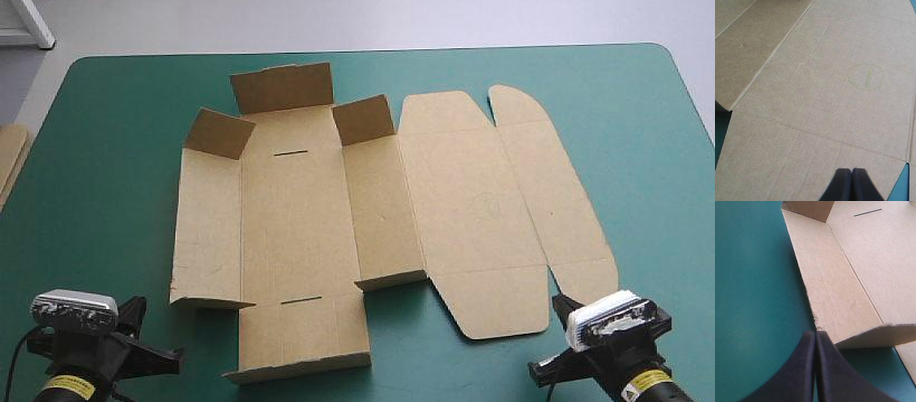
the lid at (838, 92) L-R distance from jaws (m; count right as positive) = -0.014
the lid at (838, 92) distance along gripper axis (m) = 0.200
